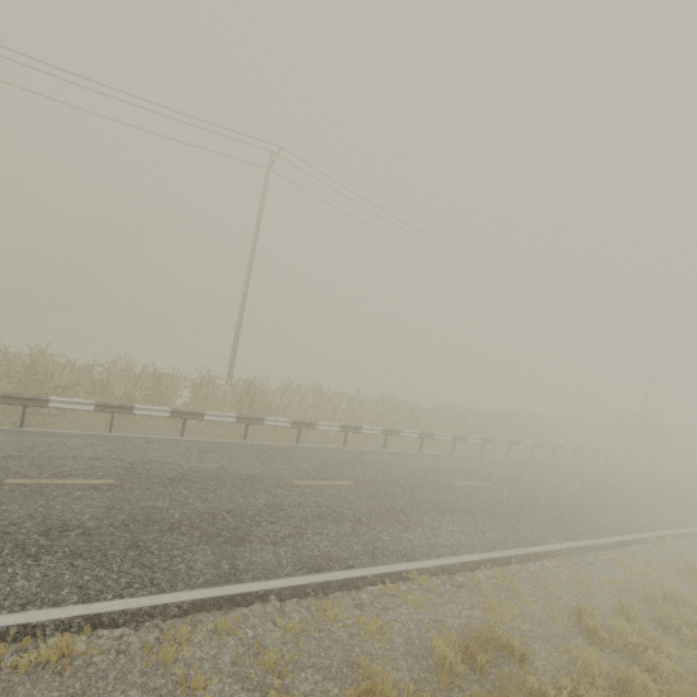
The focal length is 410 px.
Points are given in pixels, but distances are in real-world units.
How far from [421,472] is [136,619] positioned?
10.3 metres

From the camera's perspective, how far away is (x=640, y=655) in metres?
6.21

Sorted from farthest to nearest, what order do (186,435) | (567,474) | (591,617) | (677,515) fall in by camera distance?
(567,474) > (677,515) > (186,435) > (591,617)

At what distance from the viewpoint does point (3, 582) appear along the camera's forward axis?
4929 millimetres

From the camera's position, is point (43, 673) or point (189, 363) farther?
point (189, 363)

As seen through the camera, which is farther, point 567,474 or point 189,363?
point 189,363

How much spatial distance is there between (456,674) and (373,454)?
971 centimetres

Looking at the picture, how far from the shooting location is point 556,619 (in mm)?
7015

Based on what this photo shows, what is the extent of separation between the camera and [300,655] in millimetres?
5055

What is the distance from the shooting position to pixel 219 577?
6.00m

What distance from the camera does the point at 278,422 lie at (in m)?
14.0

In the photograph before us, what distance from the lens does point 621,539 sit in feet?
38.7

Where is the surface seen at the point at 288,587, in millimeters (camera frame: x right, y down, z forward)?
(-955, 3805, 6186)

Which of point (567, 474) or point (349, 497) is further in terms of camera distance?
point (567, 474)

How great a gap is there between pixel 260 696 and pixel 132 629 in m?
1.82

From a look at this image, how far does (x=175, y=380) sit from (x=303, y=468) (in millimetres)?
8226

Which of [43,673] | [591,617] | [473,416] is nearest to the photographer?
[43,673]

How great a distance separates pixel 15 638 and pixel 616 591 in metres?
10.9

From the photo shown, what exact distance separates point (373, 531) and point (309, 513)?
1427 millimetres

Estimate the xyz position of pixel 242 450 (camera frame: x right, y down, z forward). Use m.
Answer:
(-3.22, 3.16, 12.09)

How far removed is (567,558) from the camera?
9887 mm

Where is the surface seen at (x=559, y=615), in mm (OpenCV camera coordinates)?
(3906, 4987, 7304)
